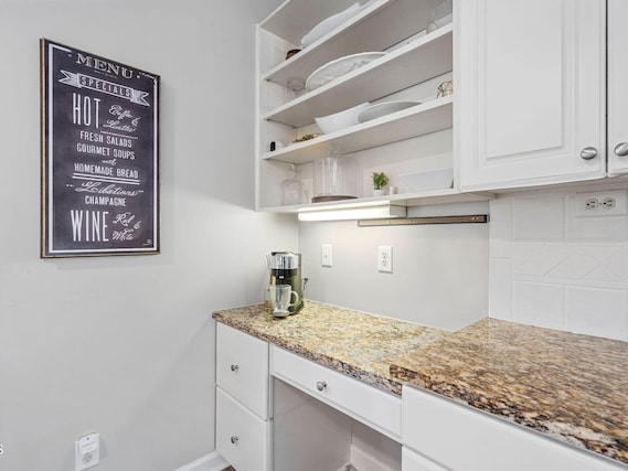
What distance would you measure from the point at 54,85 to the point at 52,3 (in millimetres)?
305

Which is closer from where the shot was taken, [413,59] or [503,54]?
[503,54]

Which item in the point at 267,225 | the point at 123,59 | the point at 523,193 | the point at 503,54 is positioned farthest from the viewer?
the point at 267,225

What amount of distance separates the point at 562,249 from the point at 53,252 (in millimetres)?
1793

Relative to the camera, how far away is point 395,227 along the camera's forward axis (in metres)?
1.55

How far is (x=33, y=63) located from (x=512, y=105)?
161 centimetres

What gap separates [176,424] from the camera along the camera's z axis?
5.21 feet

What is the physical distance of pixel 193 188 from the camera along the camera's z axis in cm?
165

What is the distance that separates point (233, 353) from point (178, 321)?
0.31 meters

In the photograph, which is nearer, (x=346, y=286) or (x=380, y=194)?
(x=380, y=194)

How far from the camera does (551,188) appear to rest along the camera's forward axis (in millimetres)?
1014

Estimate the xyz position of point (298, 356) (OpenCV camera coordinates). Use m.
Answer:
(-0.05, 0.44, 1.20)

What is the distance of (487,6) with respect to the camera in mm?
960

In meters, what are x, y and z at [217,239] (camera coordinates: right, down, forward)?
(-0.49, 0.02, 1.73)

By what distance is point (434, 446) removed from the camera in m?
0.75

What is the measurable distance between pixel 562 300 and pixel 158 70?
1.86m

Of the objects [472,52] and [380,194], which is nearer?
[472,52]

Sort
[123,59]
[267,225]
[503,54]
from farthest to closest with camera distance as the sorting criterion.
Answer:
[267,225], [123,59], [503,54]

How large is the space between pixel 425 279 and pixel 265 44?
5.11ft

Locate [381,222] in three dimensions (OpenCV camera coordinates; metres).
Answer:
(0.33, -0.06, 1.61)

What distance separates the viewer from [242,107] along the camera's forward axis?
1825 millimetres

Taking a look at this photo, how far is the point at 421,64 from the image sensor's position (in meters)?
1.29

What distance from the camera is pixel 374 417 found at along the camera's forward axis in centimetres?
95
